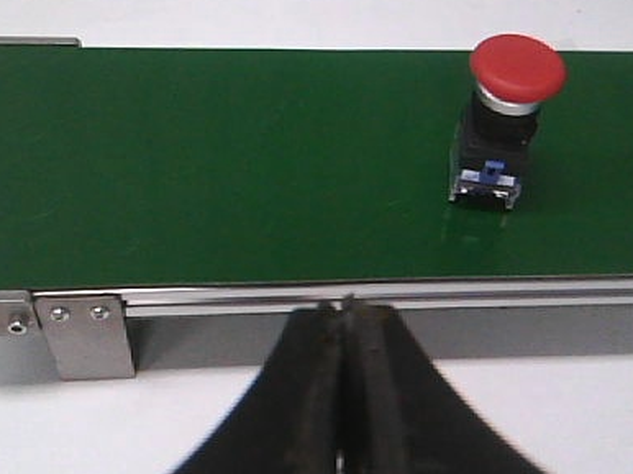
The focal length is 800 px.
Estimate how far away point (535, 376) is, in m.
0.39
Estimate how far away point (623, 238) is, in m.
0.36
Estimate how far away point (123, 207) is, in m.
0.35
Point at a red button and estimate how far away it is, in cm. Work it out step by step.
Pixel: (517, 68)
Edge pixels: (471, 68), (564, 68)
Apparent size = 564 - 471 = 93 px
Physical size ≈ 3.7 cm
Depth = focal length * physical size / apparent size = 800 * 3.7 / 93 = 31.8 cm
